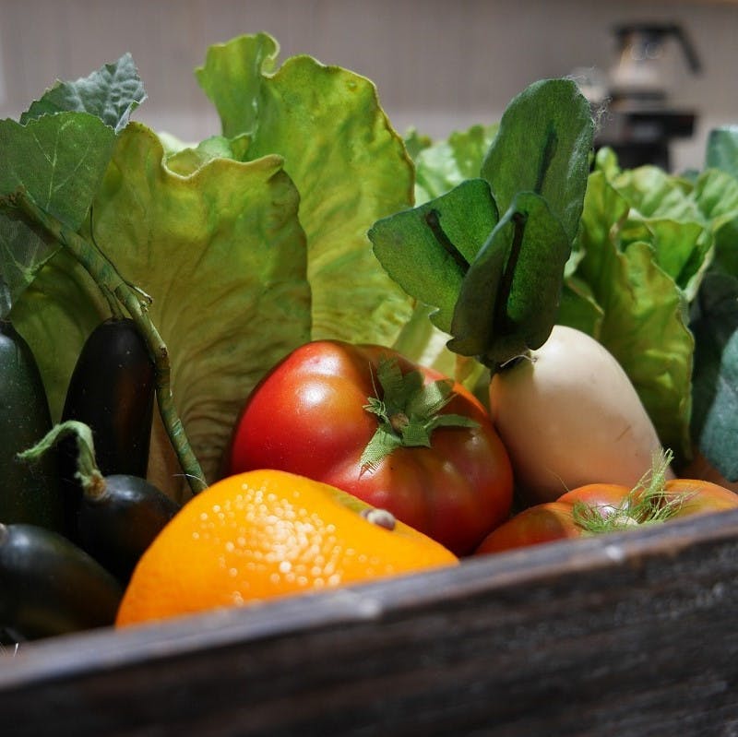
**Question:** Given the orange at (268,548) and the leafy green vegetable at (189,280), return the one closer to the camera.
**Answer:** The orange is the nearer one.

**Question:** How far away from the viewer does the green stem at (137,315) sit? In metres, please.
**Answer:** Maybe 0.387 metres.

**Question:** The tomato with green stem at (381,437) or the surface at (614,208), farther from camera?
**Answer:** The farther one is the surface at (614,208).

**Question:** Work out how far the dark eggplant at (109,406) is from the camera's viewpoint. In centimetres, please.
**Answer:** 37.9 centimetres, roughly.

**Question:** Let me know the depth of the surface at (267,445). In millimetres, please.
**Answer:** It's roughly 408 millimetres from the lens.

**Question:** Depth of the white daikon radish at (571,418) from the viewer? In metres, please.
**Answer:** Approximately 0.432 metres.

